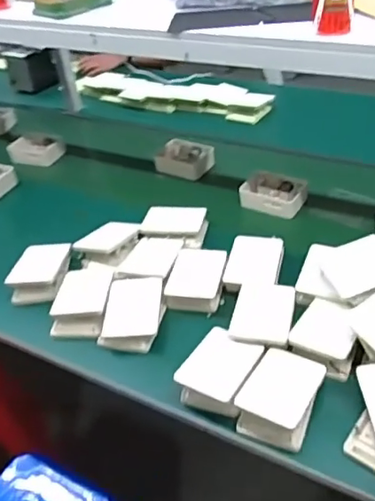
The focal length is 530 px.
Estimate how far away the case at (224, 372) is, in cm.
87.5
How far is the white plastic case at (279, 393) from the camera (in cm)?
82.7
